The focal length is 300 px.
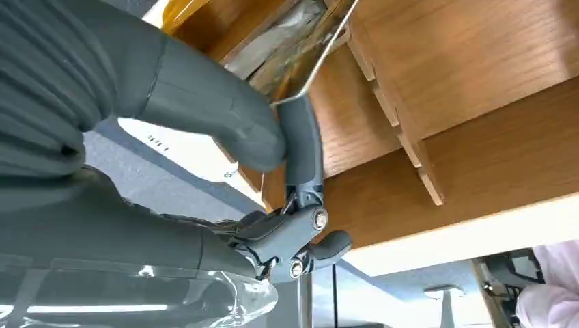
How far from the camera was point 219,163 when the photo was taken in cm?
29.2
